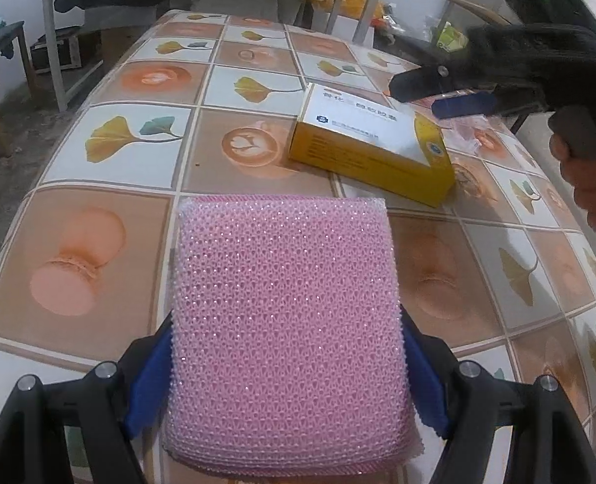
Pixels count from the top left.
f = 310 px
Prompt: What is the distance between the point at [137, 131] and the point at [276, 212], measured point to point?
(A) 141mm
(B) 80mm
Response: A

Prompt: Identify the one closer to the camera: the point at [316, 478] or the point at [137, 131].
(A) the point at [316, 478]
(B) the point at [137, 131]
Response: A

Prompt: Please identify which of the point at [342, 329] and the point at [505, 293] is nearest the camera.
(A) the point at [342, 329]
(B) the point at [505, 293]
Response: A

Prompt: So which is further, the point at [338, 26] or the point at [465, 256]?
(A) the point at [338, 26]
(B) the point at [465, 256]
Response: A

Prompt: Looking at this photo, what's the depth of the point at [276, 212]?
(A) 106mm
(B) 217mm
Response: A

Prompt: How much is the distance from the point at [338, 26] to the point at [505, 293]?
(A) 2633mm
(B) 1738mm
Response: B

